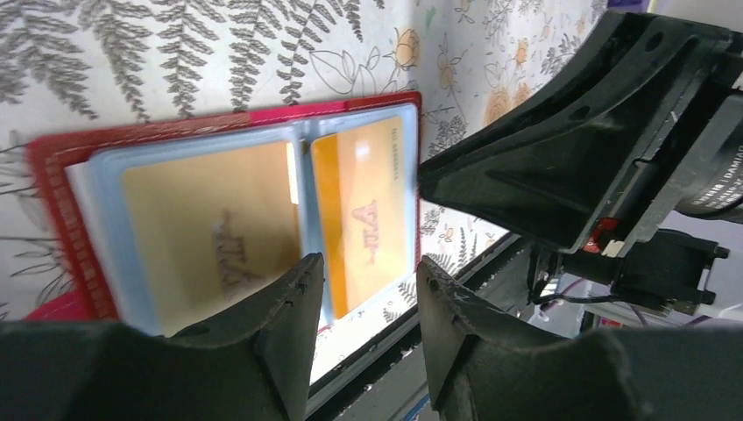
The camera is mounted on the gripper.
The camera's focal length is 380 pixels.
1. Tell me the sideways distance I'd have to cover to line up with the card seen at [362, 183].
Left 0.003 m.
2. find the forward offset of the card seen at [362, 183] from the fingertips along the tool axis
Approximately 0.035 m.
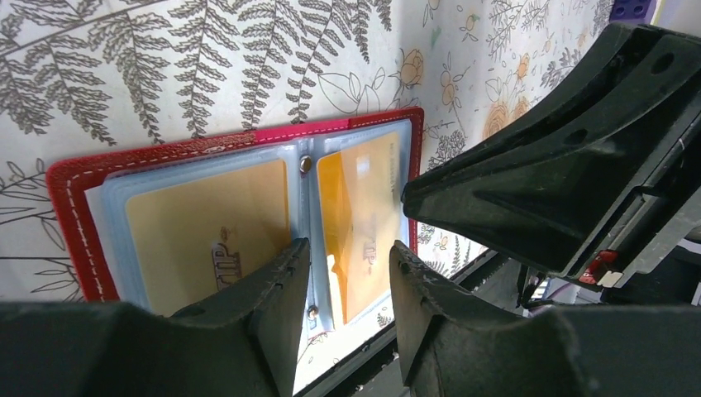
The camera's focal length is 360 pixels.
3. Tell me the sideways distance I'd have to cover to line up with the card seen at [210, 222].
Left 0.046 m.
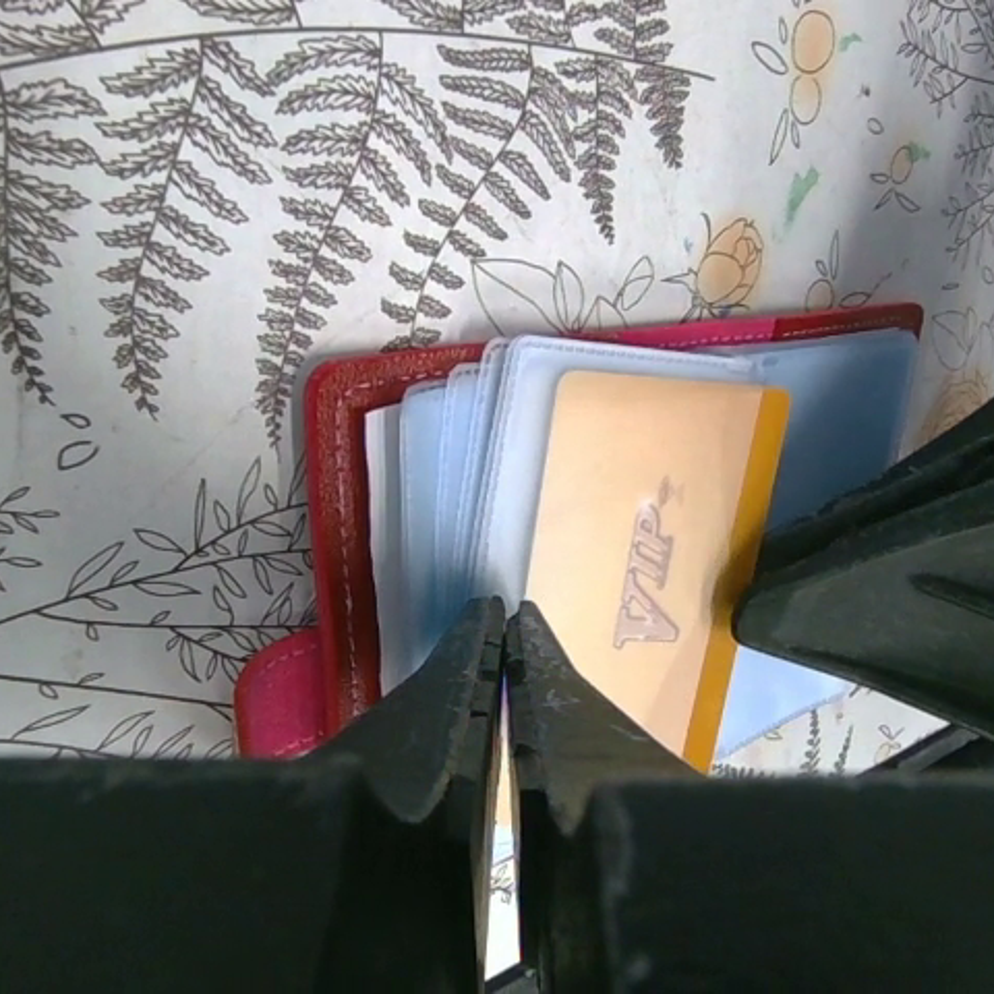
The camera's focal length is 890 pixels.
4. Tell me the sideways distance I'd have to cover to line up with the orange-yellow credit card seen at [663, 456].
Right 0.029 m.
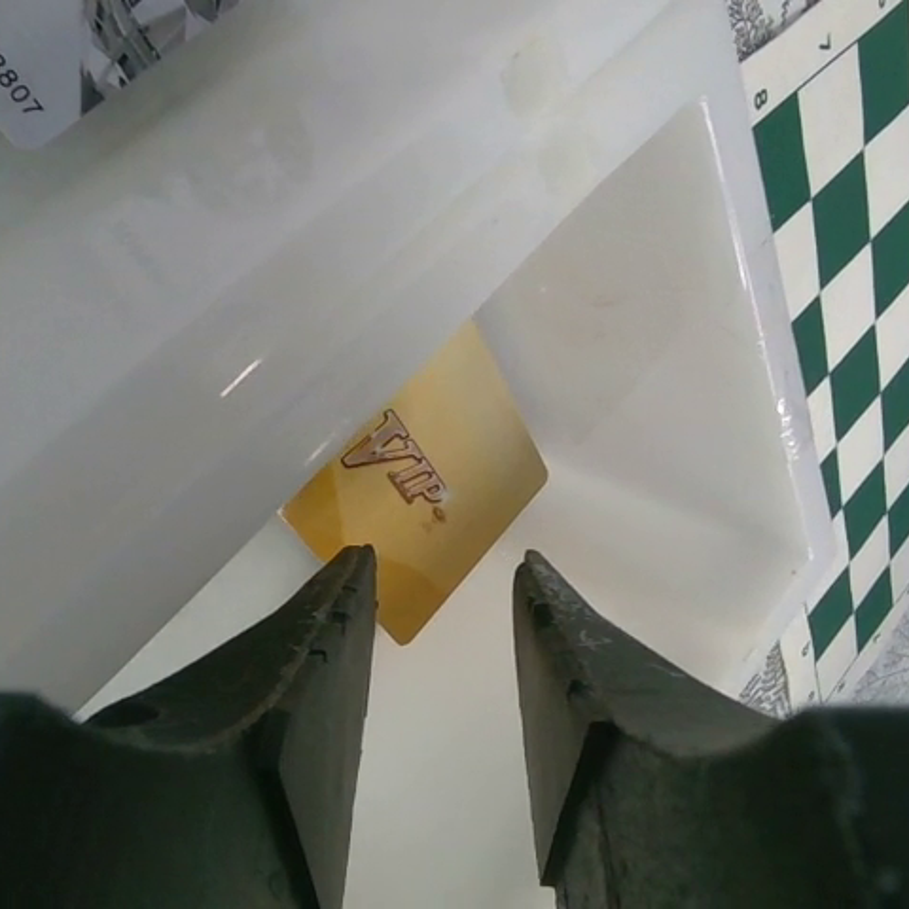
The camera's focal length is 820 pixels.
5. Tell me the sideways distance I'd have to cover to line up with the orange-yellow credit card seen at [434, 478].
Left 0.002 m.
